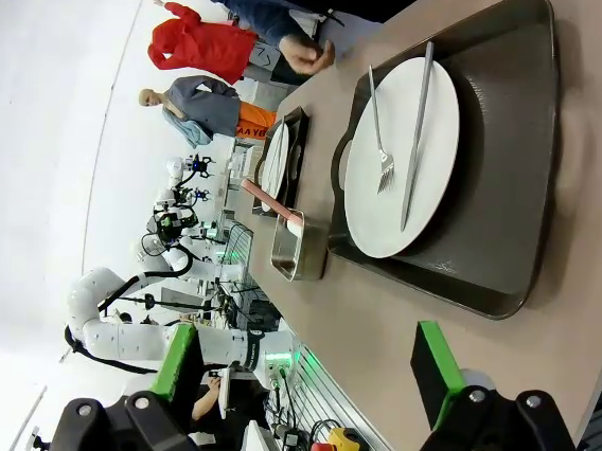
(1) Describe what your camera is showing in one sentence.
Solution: Turned on its side, the view shows a table with a dark tray holding a white plate, a fork and a knife, with a metal container, another tray, white robot arms and clothed figures further back.
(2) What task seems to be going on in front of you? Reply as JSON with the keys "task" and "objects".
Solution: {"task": "handling tableware on a tray, perhaps setting or clearing it", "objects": ["tray", "plate", "fork", "knife"]}
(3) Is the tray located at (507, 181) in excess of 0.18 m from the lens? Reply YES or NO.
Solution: YES
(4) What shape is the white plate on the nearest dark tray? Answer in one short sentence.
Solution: The plate is round.
